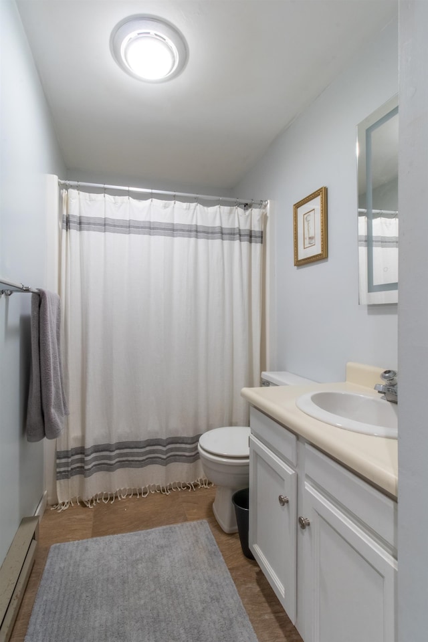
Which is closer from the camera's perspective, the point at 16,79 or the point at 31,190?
the point at 16,79

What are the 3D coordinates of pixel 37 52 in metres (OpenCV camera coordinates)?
(-0.83, -1.26, 1.50)

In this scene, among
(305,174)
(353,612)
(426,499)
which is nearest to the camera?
(426,499)

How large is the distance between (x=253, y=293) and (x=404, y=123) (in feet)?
5.80

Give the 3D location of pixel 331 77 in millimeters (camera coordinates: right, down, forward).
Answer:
(599, -1241, 1634)

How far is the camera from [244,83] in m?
1.69

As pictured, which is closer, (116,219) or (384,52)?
(384,52)

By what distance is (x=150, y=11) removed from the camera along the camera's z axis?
129 cm

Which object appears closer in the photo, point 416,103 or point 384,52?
point 416,103

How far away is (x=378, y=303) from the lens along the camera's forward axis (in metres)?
1.37

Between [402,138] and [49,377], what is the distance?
1571mm

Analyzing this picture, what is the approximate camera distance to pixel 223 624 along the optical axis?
1222 mm

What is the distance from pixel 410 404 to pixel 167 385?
177 cm

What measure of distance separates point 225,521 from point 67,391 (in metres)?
1.21

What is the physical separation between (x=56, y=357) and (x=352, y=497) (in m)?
1.43

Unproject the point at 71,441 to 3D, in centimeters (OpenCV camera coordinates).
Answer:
(-89, 76, 201)

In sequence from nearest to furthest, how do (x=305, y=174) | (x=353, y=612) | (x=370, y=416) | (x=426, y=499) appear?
(x=426, y=499) → (x=353, y=612) → (x=370, y=416) → (x=305, y=174)

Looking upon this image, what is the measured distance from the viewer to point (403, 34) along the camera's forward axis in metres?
0.57

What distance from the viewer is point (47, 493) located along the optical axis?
1956 millimetres

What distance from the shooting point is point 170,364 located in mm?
2188

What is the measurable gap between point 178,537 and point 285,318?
1.43m

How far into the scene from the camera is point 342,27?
53.4 inches

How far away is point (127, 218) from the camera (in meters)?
2.11
